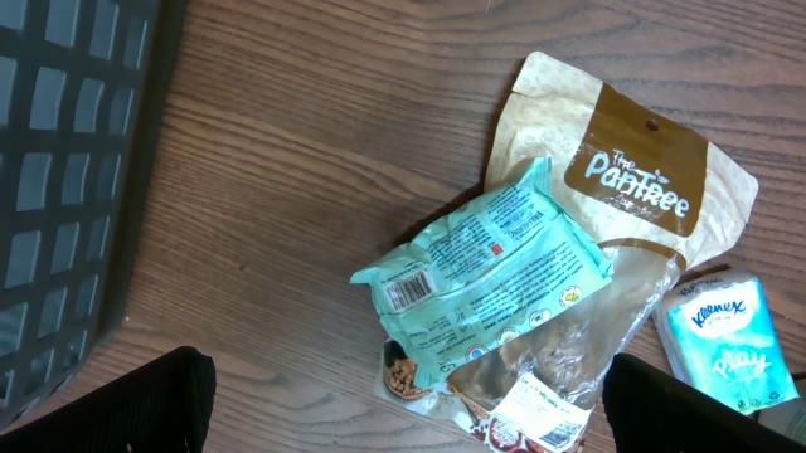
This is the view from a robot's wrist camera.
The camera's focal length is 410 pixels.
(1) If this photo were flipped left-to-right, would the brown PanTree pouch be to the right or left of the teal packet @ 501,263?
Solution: left
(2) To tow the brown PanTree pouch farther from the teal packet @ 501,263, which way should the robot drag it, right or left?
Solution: right
